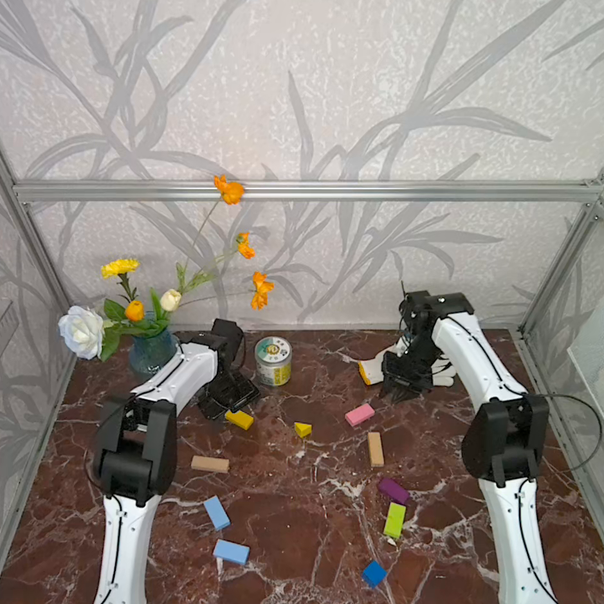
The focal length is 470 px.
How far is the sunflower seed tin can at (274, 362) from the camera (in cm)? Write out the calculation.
Endpoints: (274, 335), (274, 388)
Actual size ≈ 12.3 cm
Apparent size = 388 - 335 = 53 px
Depth = focal length * actual size / apparent size = 470 * 12.3 / 53 = 109.1 cm
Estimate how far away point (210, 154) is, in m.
0.93
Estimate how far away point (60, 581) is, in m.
0.84
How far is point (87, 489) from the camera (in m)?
0.95
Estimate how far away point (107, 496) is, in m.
0.62
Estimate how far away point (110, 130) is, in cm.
89.0
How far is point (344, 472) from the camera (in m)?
0.98
